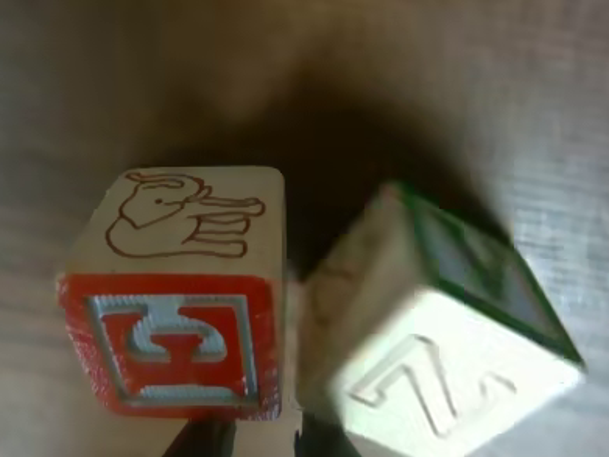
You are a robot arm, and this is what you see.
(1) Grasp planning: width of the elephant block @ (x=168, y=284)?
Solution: about 2.8 cm
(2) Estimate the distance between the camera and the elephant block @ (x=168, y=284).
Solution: about 6.3 cm
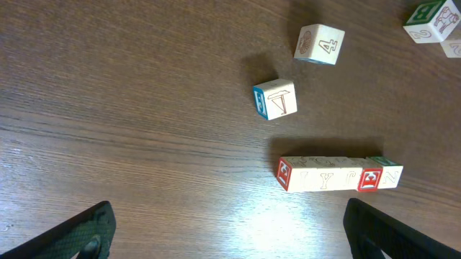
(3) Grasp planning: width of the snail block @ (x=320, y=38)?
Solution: about 3.8 cm
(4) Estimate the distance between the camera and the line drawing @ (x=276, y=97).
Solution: about 21.5 cm
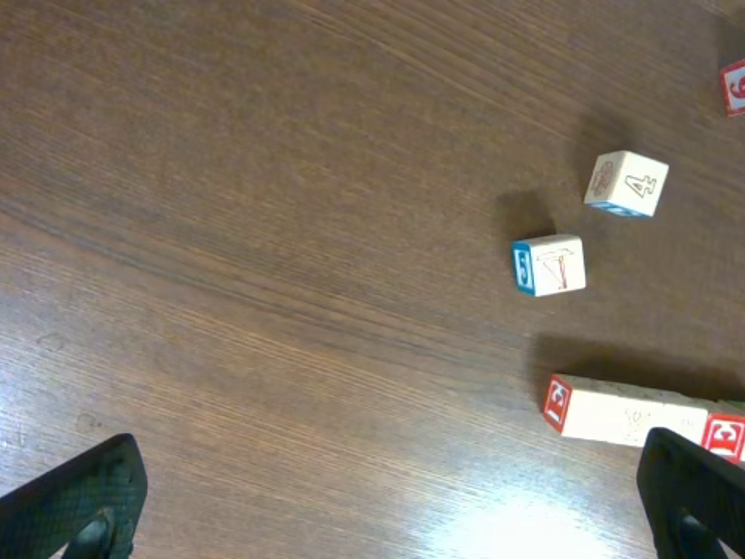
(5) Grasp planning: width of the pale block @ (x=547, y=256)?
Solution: about 3.9 cm
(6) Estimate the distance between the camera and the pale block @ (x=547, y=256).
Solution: about 28.2 cm
